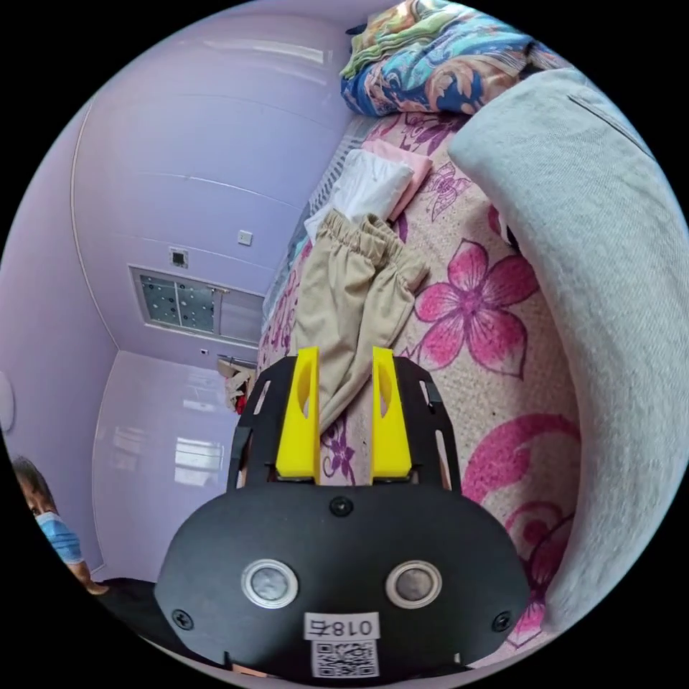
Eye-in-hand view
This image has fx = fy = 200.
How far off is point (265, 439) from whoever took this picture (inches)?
About 2.7in from the camera.
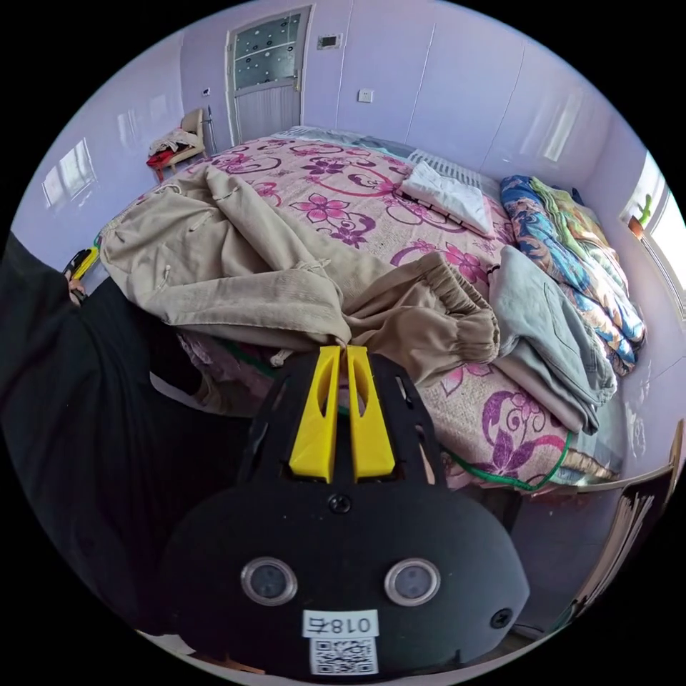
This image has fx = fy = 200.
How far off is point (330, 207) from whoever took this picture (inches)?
About 16.3in from the camera.
